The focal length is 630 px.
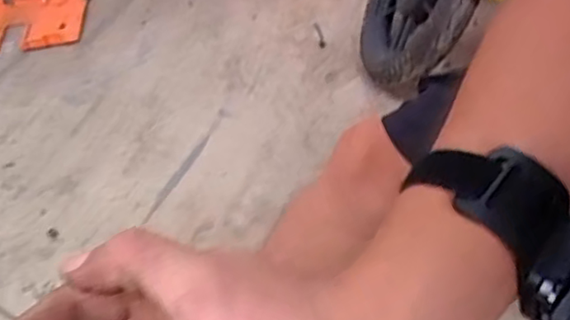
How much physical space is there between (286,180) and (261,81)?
0.263 metres

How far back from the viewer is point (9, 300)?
950 mm

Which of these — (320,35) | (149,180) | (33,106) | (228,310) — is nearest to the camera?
(228,310)

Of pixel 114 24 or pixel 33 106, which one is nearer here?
pixel 33 106

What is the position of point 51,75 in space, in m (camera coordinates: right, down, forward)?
(-0.473, -0.172, 1.279)

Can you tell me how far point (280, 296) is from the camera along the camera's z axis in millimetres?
213

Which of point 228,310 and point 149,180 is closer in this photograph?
point 228,310

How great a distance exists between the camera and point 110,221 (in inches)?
40.36

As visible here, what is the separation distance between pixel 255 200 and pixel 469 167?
2.668ft

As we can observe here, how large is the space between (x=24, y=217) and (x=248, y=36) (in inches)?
22.93

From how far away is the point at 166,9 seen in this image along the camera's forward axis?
4.724 ft

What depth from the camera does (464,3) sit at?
0.978 metres

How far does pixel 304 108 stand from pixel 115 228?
412 millimetres

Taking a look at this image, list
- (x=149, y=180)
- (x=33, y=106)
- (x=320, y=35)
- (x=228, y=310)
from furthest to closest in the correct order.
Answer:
(x=320, y=35) → (x=33, y=106) → (x=149, y=180) → (x=228, y=310)

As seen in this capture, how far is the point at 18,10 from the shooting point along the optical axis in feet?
4.712

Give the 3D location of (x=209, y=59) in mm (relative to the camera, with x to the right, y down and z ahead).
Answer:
(-159, -211, 1319)

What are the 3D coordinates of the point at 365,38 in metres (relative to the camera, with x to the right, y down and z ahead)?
(0.160, -0.245, 1.255)

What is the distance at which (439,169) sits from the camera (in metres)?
0.256

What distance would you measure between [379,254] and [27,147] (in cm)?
104.7

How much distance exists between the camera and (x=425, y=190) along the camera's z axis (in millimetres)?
250

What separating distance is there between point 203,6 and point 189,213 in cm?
58.9

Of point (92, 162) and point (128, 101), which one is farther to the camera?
point (128, 101)

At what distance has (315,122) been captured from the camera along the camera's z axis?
1177mm
